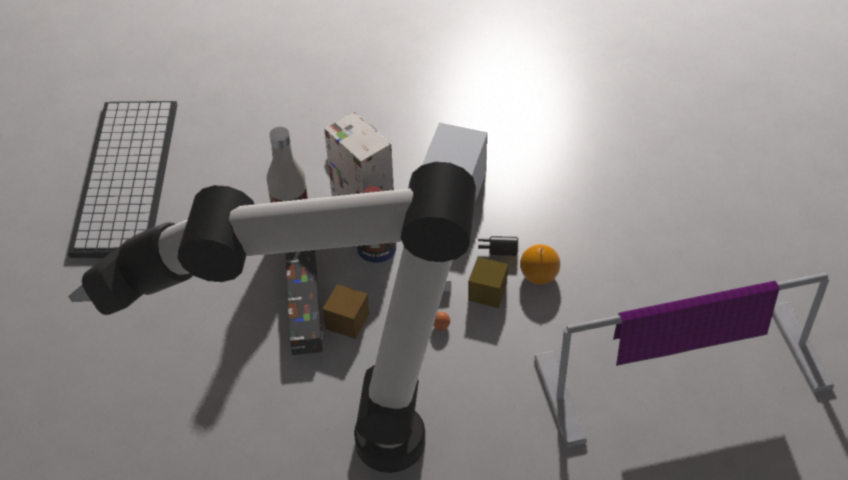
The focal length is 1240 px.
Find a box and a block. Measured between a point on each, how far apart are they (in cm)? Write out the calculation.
Box: pixel (303, 302), depth: about 190.6 cm
Block: pixel (487, 282), depth: about 190.8 cm
Offset across the image: about 28.4 cm
Depth offset = 190.8 - 190.6 = 0.2 cm
Distance = sqrt(offset across the image^2 + depth offset^2) = sqrt(28.4^2 + 0.2^2) = 28.4 cm
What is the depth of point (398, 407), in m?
1.661
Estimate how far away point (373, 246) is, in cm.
197.1
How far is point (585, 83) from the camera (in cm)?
226.9
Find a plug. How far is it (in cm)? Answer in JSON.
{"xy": [501, 245], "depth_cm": 198.4}
